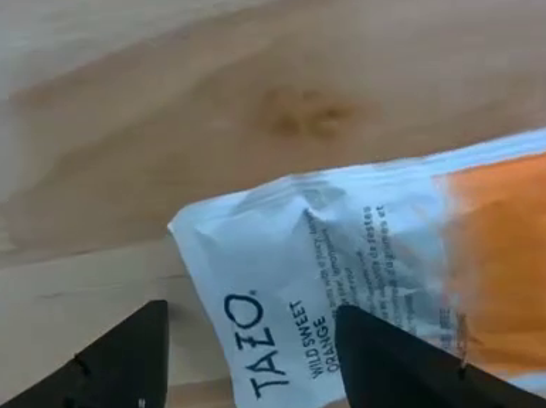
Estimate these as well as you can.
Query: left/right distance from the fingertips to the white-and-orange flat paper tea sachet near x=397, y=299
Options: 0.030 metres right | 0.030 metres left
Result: 0.030 metres right
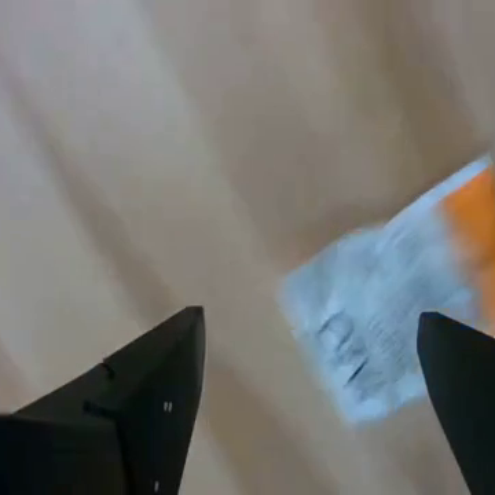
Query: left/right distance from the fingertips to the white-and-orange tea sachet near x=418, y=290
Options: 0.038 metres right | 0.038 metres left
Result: 0.038 metres right
